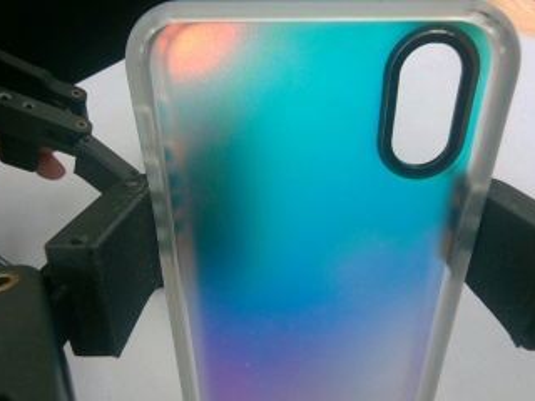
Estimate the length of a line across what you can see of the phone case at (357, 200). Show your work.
True size ≈ 7.7 cm
Edges: (152, 200), (484, 200)
Size in pixels = 484 − 152 = 332 px
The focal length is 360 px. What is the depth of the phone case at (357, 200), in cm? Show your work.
Depth = focal length × true size / size in pixels = 360 × 7.7 / 332 = 8.3 cm
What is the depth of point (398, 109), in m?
0.299
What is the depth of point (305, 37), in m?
0.074
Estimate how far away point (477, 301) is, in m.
0.192
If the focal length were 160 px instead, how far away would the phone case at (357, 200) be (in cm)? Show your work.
Depth = focal length × true size / size in pixels = 160 × 7.7 / 332 = 3.7 cm
